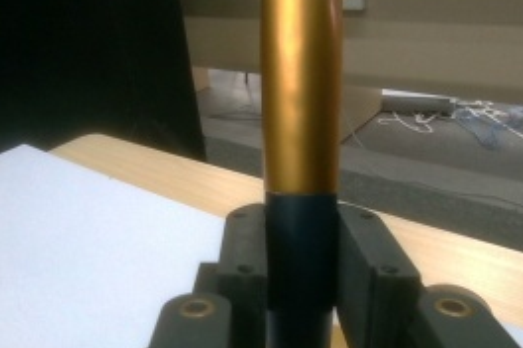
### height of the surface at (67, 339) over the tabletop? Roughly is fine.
0 cm

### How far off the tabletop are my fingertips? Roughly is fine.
14 cm

